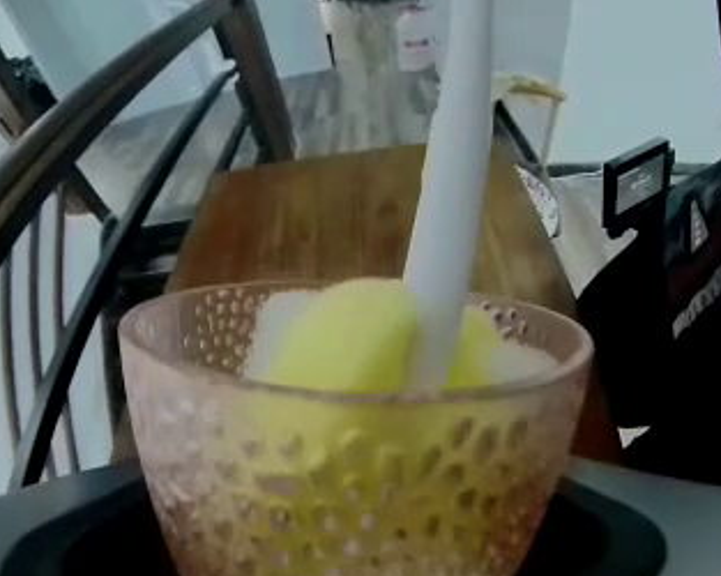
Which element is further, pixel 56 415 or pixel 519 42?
pixel 519 42

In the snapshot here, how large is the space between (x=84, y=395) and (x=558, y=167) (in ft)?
10.150

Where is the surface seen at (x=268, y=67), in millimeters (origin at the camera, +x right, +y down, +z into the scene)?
(-385, -943, 1299)

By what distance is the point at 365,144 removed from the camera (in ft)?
7.055

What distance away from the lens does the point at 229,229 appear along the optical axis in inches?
23.32

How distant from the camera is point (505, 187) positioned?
1.845 ft

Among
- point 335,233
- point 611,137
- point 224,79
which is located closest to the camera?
point 335,233

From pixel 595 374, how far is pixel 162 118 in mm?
3934

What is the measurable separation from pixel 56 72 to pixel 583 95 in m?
4.357

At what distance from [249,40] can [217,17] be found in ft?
0.936

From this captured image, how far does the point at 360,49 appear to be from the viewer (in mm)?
3403

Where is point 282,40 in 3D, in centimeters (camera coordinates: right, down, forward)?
(-71.2, -233.4, 278.7)

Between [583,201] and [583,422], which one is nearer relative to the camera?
[583,422]

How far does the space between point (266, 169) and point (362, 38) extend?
410.7cm

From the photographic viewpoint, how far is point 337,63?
318.6 centimetres

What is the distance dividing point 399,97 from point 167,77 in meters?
2.446

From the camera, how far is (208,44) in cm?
94.7

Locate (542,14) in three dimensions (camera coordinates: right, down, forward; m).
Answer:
(0.886, -1.289, 1.298)

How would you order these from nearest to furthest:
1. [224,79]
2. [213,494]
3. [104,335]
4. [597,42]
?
[213,494] → [224,79] → [597,42] → [104,335]

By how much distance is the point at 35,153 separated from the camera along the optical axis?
0.327 m

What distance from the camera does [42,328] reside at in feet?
5.069

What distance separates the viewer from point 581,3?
994 mm

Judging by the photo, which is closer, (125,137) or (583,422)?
(583,422)
